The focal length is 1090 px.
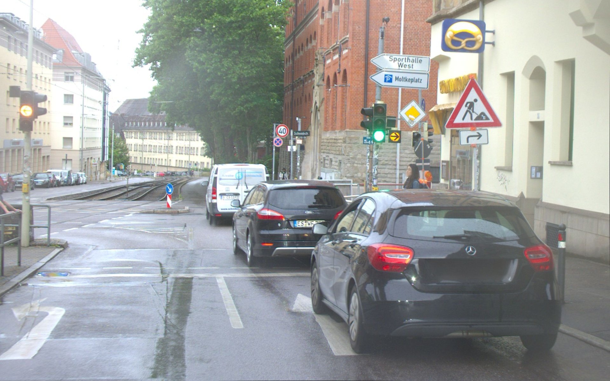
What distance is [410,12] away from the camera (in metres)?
49.0

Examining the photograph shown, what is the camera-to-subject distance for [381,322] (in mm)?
8681

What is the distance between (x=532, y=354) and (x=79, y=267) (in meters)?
10.9

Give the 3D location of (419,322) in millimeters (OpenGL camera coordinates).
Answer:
(924, -1068, -8595)

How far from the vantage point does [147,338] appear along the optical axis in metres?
10.3

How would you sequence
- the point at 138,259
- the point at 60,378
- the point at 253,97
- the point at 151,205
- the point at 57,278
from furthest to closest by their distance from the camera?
the point at 253,97
the point at 151,205
the point at 138,259
the point at 57,278
the point at 60,378

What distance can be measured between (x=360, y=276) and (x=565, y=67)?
439 inches

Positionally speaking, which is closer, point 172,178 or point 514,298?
point 514,298

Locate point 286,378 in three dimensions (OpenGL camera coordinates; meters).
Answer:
(-0.13, -1.47, -8.37)

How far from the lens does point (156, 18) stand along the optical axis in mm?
79875

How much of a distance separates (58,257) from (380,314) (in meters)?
12.4

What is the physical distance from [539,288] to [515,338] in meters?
0.44

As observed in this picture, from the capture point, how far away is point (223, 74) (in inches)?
2790

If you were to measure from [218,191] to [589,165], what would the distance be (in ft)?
59.7

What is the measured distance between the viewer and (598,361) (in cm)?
901

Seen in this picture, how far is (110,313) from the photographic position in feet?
39.9

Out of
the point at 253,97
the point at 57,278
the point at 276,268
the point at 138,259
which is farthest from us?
the point at 253,97

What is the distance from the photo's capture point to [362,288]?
940 cm

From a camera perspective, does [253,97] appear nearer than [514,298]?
No

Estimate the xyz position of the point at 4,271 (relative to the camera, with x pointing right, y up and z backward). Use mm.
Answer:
(-4594, -1304, -16736)

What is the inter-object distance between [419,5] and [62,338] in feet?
134

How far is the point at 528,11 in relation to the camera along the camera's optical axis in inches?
821

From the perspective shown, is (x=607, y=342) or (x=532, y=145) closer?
(x=607, y=342)
